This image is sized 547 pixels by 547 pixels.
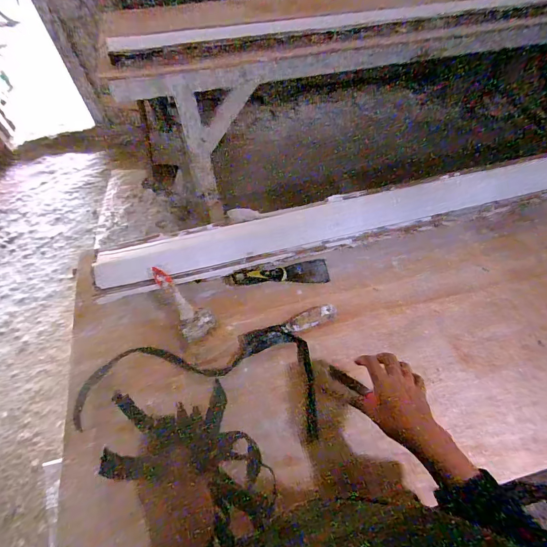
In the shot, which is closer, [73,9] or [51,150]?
[73,9]

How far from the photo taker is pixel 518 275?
0.729m

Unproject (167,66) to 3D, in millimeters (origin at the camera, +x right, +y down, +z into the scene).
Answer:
(-423, -826, 1390)

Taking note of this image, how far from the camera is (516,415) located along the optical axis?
55.5 centimetres

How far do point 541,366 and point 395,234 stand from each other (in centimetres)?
34.7

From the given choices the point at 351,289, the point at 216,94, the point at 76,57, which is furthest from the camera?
the point at 76,57

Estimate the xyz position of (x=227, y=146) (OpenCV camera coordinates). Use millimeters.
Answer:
(-197, -545, 1492)

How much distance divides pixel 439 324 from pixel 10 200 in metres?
2.409

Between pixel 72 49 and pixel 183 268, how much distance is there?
1916 mm

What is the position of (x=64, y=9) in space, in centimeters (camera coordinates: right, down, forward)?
(-103.8, -130.9, 173.3)

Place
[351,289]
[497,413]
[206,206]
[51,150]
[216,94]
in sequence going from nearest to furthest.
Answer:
[497,413] → [351,289] → [216,94] → [206,206] → [51,150]

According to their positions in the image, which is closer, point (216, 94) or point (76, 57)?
point (216, 94)

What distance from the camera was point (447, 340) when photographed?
24.71 inches

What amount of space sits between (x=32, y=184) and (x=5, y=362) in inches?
46.24

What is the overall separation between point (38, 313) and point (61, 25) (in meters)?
1.469

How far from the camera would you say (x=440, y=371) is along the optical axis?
602 mm

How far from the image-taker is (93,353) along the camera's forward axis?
621 millimetres

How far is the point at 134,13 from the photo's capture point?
5.763ft

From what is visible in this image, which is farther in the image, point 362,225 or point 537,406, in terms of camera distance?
point 362,225

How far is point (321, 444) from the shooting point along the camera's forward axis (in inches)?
20.60

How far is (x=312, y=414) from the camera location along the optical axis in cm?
54.9

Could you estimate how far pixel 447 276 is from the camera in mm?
703

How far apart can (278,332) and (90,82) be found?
2.092m
